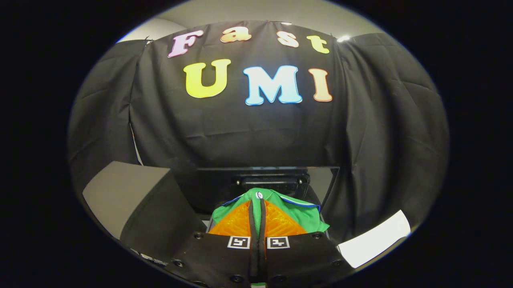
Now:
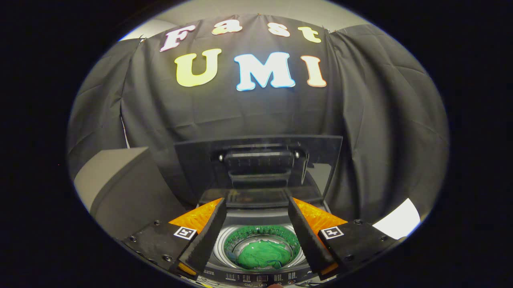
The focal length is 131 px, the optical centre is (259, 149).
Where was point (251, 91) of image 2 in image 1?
[259, 106]
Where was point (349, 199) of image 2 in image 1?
[346, 208]
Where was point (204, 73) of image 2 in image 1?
[214, 84]
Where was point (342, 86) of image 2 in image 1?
[347, 100]
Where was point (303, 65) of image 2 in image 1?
[310, 79]
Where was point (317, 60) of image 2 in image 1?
[325, 73]
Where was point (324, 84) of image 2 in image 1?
[329, 98]
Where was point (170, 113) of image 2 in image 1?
[180, 123]
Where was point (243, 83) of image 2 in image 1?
[252, 97]
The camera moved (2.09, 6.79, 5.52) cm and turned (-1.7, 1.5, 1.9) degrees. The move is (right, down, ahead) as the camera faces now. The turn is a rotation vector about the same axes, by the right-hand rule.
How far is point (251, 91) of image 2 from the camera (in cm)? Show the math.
In image 1: (259, 106)
Lens distortion: too large to triangulate
Estimated depth: about 73.4 cm
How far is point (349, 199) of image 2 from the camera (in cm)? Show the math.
In image 1: (346, 208)
Lens distortion: too large to triangulate
Estimated depth: about 74.4 cm
